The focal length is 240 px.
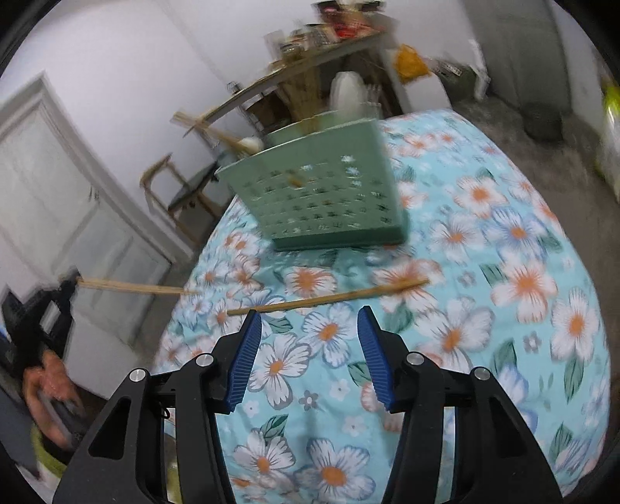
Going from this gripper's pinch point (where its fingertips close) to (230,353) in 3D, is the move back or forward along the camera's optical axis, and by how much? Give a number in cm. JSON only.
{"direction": "back", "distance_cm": 4.4}

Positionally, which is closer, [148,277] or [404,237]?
[404,237]

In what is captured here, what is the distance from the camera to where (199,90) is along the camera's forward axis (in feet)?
5.67

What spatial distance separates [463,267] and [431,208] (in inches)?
3.55

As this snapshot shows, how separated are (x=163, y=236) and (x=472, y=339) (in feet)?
6.06

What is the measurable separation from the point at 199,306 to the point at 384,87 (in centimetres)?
180.0

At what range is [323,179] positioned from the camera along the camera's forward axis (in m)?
0.22

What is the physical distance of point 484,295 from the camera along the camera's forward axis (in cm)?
16.0

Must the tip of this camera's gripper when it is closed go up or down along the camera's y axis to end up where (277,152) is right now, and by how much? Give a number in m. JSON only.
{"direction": "up", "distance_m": 0.133}

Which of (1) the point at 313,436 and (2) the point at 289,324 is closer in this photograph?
(1) the point at 313,436

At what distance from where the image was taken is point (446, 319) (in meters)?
0.17

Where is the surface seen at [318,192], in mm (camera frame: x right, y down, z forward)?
(12, -64, 234)

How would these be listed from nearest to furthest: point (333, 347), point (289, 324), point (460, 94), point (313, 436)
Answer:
point (313, 436) < point (333, 347) < point (289, 324) < point (460, 94)

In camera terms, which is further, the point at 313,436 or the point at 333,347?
the point at 333,347

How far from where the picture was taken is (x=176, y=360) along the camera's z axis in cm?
28.3

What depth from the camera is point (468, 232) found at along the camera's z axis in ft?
0.66

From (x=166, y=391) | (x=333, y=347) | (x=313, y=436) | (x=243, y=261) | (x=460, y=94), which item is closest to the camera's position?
(x=166, y=391)

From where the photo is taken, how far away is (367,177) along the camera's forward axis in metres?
0.20

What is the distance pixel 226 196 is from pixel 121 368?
1.73 meters

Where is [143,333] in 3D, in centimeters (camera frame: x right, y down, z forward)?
(-118.1, 55.8, 136.5)

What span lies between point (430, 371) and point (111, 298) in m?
1.92

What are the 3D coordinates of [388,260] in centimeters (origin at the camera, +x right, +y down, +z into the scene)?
(8.2, 0.4, 23.3)

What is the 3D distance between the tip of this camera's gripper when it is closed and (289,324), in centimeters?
11.7

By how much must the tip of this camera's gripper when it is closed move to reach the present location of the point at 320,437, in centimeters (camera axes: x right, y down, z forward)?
(0.9, 10.8, 2.1)

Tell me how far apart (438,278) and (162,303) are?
1748mm

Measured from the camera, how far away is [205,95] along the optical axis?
179.9 centimetres

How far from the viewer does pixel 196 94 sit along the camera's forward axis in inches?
67.12
